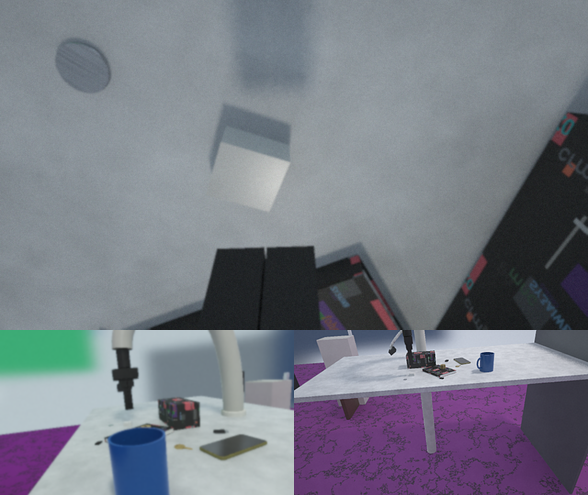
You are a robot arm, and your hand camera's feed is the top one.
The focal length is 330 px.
In this image, how far are the gripper's fingertips from the coin?
Answer: 0.105 m
Is 0.1 m more than the distance from the fingertips to the block at column 249, row 169? (yes/no)
Answer: yes
